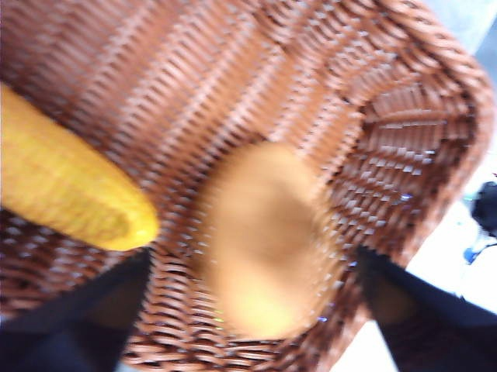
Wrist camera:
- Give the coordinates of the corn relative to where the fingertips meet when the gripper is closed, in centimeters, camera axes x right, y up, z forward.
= [-8.3, 3.1, 2.7]
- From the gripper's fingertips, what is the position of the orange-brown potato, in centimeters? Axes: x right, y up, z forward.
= [0.8, -0.4, 6.5]
